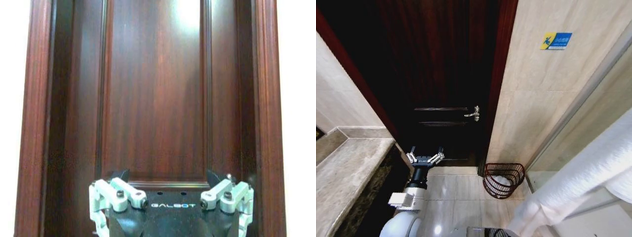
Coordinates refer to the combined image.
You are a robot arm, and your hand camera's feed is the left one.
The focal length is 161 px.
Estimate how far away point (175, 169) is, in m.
0.599
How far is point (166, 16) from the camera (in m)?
0.655
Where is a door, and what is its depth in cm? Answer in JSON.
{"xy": [153, 99], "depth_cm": 62.2}
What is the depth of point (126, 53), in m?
0.639
